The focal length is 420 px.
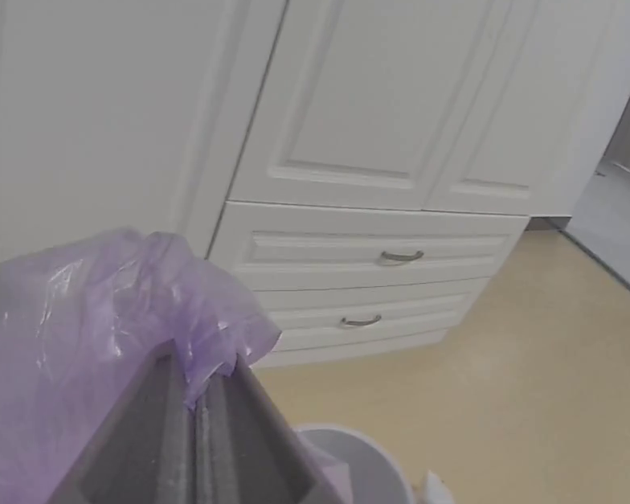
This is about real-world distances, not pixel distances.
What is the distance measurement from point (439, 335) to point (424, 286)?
0.303 meters

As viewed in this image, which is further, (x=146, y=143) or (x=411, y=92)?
(x=411, y=92)

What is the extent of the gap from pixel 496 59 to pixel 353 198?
341 millimetres

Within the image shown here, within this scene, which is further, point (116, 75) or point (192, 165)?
point (192, 165)

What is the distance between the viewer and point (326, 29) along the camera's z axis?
19.25 inches

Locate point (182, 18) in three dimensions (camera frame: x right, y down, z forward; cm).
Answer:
(-14.1, -25.9, 39.8)

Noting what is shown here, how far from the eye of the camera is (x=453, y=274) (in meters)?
1.021

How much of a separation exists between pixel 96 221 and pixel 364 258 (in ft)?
1.617

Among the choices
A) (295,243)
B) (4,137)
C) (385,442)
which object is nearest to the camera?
(4,137)

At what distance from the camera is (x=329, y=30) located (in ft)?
1.612

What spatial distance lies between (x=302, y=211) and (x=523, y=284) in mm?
1448

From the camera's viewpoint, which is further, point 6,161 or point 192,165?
point 192,165

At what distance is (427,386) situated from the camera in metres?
1.117

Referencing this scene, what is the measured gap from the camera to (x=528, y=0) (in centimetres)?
61.6

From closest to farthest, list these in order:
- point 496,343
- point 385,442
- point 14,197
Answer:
point 14,197
point 385,442
point 496,343

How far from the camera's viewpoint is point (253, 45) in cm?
45.8

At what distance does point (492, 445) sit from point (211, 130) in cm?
100.1

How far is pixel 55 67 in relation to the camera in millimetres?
367

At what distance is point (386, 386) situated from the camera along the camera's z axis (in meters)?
1.067

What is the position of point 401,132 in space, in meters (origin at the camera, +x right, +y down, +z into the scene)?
(0.143, -0.184, 0.662)

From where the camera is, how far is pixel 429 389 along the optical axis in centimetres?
111.0

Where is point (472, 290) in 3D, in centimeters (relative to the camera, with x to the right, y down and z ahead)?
(40.9, 11.0, 112.5)

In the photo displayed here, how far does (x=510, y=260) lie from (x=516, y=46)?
142.4cm
